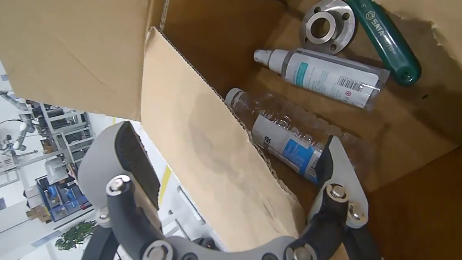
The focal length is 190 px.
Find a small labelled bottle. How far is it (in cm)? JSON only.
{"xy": [353, 82], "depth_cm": 16.4}
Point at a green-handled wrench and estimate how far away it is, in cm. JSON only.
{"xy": [395, 53], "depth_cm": 15.8}
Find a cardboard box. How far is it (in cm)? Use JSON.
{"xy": [74, 5], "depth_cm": 12.9}
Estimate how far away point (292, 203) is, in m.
0.091
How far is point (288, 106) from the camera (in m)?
0.225
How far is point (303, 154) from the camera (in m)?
0.189
